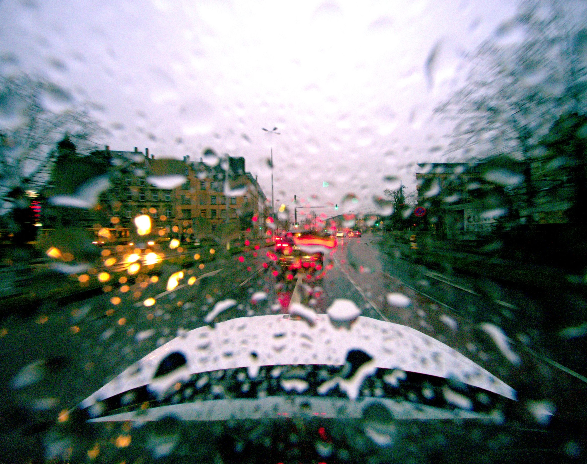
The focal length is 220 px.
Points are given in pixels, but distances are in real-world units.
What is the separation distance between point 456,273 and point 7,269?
2727 centimetres

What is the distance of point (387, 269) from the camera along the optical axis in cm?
878

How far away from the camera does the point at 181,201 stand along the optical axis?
51341 mm

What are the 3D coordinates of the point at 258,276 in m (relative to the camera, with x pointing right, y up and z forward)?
(-1.36, -1.59, 7.68)

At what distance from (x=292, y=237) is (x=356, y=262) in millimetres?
4404

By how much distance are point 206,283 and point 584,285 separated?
32.2ft

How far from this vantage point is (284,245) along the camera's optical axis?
7.91 meters

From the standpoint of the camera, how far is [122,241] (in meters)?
39.0

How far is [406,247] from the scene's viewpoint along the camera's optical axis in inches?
537

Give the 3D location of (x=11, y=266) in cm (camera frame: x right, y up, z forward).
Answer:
(-1842, -226, 1415)

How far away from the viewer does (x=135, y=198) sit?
49.4 meters

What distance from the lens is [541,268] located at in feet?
26.4

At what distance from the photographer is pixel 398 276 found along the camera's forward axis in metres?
7.43

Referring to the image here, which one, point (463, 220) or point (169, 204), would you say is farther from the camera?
point (169, 204)

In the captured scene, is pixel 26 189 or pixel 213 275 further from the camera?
pixel 26 189

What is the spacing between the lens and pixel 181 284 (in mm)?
6559

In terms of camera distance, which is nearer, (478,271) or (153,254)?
(478,271)

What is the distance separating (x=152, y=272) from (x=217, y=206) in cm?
4808

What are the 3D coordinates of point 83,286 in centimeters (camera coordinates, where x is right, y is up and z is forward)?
(-541, -138, 555)

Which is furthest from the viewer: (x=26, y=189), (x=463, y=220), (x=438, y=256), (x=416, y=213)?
(x=463, y=220)

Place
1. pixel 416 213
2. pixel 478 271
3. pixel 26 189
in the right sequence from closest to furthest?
pixel 478 271 → pixel 416 213 → pixel 26 189

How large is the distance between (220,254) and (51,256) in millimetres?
16420

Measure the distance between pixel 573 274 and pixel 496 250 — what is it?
5.94m
